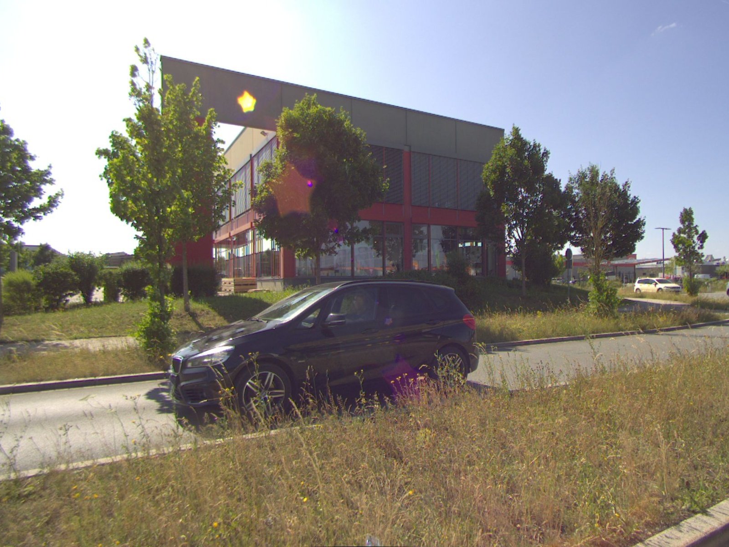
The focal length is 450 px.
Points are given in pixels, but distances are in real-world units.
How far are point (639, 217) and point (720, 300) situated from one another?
6638 mm

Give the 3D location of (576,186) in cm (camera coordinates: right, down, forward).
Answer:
(1418, -562, 3009)

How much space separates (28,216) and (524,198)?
21.3m

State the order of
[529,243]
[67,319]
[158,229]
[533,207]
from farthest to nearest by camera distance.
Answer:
[529,243] → [533,207] → [67,319] → [158,229]

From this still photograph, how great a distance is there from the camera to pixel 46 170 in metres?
14.0

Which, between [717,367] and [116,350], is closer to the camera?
[717,367]

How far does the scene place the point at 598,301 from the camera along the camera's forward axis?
16.5 metres

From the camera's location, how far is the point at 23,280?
15.7 meters

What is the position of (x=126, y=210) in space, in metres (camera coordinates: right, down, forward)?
(-4.56, -1.17, 8.61)

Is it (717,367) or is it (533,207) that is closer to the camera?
(717,367)

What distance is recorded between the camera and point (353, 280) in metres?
27.2

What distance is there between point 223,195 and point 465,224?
2033cm

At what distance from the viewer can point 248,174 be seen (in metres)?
30.6

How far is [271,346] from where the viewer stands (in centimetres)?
506

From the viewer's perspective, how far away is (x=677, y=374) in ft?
20.4

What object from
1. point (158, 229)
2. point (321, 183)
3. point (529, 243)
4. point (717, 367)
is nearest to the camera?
point (717, 367)

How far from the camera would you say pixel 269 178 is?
56.8 feet

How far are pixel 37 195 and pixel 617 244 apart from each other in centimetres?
2943

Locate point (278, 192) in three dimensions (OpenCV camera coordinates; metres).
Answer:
(-3.14, -2.84, 16.31)

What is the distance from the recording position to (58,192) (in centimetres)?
1416

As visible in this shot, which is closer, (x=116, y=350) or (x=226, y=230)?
(x=116, y=350)

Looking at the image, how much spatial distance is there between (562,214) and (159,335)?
2729 cm

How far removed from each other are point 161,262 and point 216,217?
6297 millimetres
